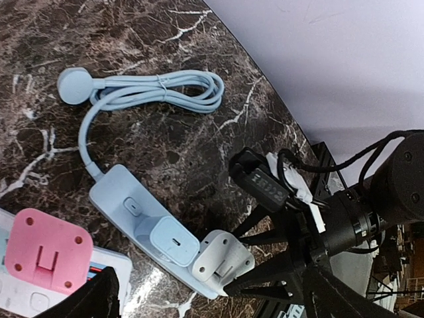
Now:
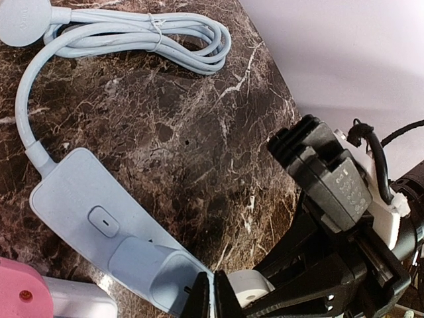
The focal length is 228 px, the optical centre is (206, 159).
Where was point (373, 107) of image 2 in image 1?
[375, 122]
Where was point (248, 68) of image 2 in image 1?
[246, 102]
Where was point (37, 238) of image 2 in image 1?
[86, 220]
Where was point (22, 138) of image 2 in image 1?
[83, 159]
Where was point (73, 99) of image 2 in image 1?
[111, 137]
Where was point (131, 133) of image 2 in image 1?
[149, 158]
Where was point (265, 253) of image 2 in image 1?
[264, 254]
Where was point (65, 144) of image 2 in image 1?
[106, 164]
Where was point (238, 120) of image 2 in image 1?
[236, 145]
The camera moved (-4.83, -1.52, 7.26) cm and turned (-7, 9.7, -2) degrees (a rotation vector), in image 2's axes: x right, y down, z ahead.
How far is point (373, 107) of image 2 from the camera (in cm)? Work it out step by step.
Match in image 1: (375, 122)
Lens distortion: too large to triangulate
Estimated depth ≈ 40.6 cm
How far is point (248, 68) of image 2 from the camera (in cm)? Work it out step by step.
Match in image 1: (246, 102)
Lens distortion: too large to triangulate
Estimated depth ≈ 29.6 cm
